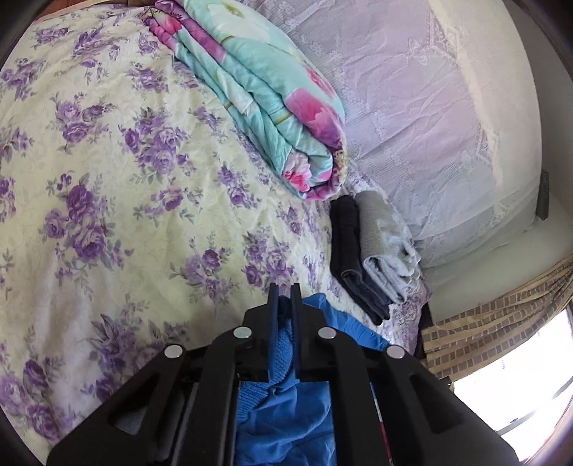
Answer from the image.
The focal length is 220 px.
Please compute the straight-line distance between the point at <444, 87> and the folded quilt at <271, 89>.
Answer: Approximately 0.652 m.
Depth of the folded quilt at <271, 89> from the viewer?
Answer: Approximately 0.250 m.
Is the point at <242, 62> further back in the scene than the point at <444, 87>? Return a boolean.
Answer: False
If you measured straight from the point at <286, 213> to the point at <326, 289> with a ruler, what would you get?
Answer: Approximately 0.140 m.
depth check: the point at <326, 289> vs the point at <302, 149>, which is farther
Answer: The point at <326, 289>.
